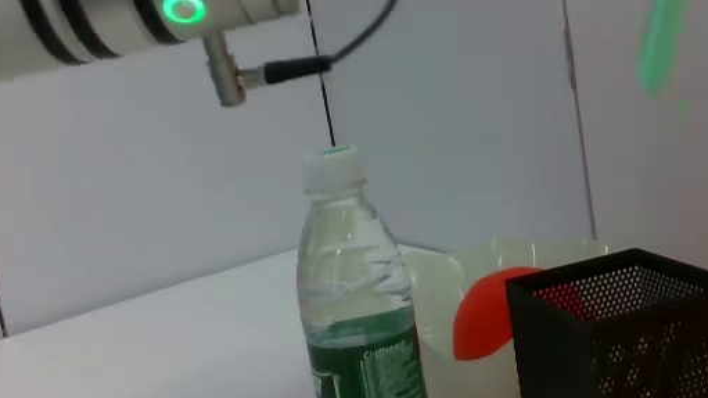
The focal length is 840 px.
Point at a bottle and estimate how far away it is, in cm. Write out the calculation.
Location: (354, 280)
Edge pixels: (303, 329), (413, 311)
Apparent size = sqrt((413 - 303)^2 + (329 - 311)^2) = 111 px
Actual size ≈ 5.7 cm
Distance = focal length * actual size / apparent size = 840 * 5.7 / 111 = 43.1 cm
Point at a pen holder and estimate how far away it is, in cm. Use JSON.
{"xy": [631, 339], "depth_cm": 33.0}
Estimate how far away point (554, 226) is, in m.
0.706
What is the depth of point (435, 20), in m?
0.779
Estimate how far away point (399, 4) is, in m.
0.822
